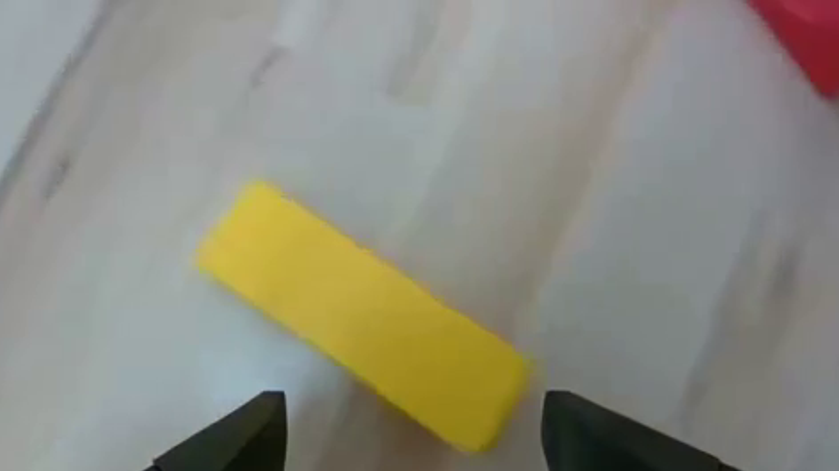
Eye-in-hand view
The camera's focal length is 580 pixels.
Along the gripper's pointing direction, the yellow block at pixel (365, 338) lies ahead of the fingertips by 1.8 cm.
